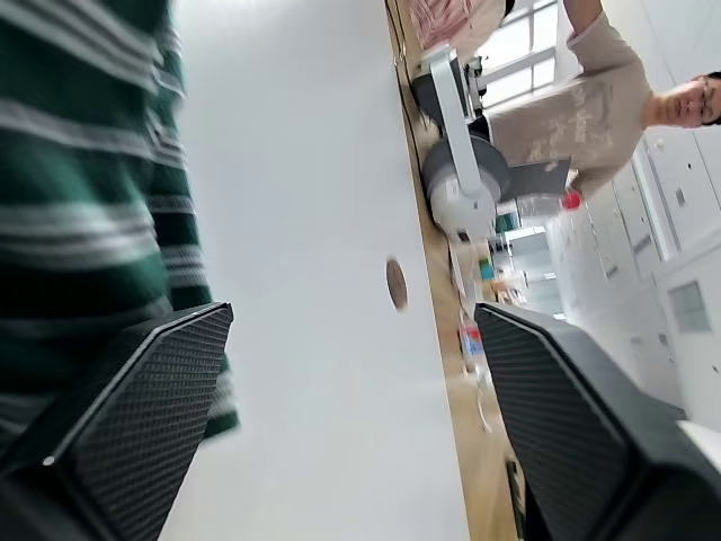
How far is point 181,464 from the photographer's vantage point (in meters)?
0.08

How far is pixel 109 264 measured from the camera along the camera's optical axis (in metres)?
0.08

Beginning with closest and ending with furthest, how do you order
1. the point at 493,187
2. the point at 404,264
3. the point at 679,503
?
1. the point at 679,503
2. the point at 404,264
3. the point at 493,187

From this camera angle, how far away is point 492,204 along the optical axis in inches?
18.48

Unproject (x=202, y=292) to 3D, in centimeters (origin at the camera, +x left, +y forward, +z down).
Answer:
(5.0, 10.9, 0.1)

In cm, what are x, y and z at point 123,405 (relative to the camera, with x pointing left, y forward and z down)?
(4.1, 5.9, 2.0)

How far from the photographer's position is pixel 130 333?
0.07 meters

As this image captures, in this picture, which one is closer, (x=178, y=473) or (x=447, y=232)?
(x=178, y=473)

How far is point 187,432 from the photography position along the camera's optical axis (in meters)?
0.08

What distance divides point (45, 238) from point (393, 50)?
0.51 metres

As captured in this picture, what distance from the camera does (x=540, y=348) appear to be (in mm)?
68

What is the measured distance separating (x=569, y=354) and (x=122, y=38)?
0.443 ft

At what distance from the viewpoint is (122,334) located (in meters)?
0.07

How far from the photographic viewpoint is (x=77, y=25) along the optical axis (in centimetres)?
8.3

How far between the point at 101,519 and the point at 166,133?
10.1 cm

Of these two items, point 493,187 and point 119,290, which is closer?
point 119,290

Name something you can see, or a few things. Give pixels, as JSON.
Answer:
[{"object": "shirt", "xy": [78, 170]}]

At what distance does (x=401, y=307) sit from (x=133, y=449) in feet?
0.79
